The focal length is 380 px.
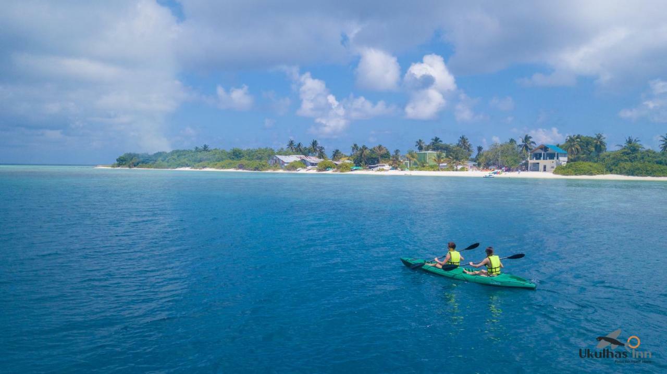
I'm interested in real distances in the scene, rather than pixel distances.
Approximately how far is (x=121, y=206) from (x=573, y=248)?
135ft

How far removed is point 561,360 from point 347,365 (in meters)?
5.94

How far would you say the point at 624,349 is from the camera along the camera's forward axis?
445 inches

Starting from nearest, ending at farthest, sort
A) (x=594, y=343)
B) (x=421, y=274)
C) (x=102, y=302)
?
(x=594, y=343) < (x=102, y=302) < (x=421, y=274)

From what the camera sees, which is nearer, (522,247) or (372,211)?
(522,247)

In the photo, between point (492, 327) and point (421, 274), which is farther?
point (421, 274)

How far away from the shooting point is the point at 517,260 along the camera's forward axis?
20.0 meters

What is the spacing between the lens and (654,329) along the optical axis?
1229cm

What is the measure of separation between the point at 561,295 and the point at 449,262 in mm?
4377

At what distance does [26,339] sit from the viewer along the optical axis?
11258 mm

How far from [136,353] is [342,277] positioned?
8.73 meters

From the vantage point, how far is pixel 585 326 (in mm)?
12516

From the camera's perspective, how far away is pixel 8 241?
76.0ft

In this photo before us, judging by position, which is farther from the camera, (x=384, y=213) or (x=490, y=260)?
(x=384, y=213)

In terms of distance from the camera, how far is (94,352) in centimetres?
1058

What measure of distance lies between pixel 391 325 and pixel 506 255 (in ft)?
38.6

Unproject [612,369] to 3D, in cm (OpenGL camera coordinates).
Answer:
(752, -491, -1033)

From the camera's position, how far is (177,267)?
18266mm

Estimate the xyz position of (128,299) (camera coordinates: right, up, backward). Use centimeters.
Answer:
(-757, -415, -1415)

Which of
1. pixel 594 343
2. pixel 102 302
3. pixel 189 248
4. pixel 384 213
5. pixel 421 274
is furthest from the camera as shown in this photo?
pixel 384 213

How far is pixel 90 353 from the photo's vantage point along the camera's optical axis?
10.5 metres

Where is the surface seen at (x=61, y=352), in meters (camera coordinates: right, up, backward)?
(-7.46, -4.56, -10.52)

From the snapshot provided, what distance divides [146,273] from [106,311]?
4214 mm
